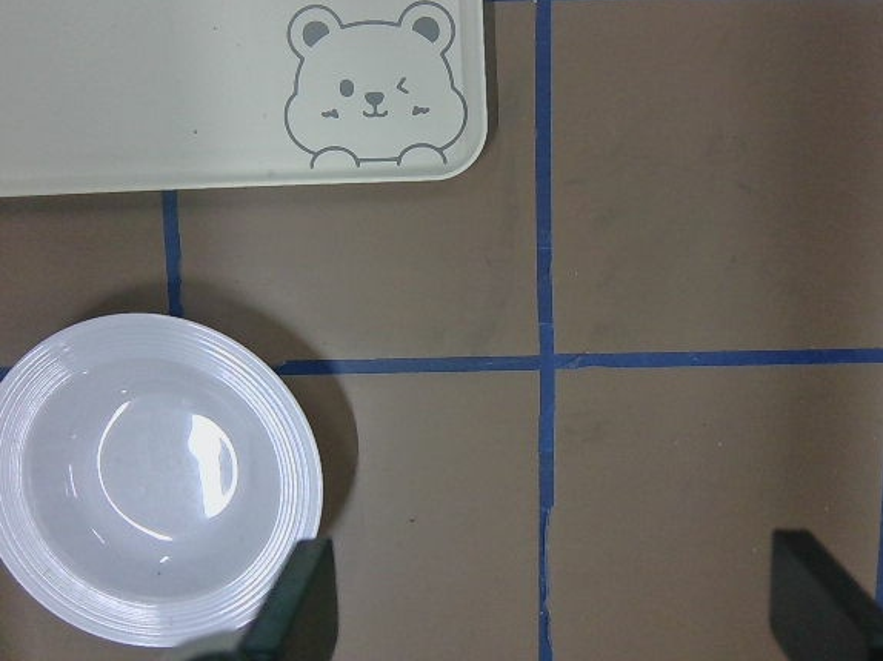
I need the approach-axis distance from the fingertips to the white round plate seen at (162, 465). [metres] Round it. 0.31 m from the fingertips.
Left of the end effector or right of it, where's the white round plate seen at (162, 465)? Left for the white round plate seen at (162, 465).
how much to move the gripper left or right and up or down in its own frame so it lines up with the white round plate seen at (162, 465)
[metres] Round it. Go 0.24 m left and 0.09 m down.
